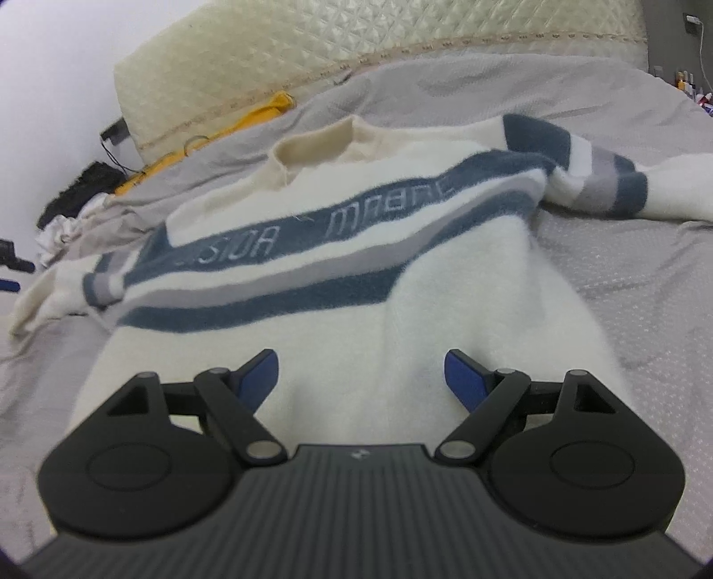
In the comparison between the bed at (624, 285) and pixel (408, 27), the closer to the camera is the bed at (624, 285).
When pixel (344, 404) and the sweater at (338, 276) are compared by camera distance, the farther is the sweater at (338, 276).
Seen from the camera, pixel (272, 200) lies at a depth of 44.5 cm.
In this photo, of pixel (208, 167) and pixel (282, 296), the more distant one is pixel (208, 167).
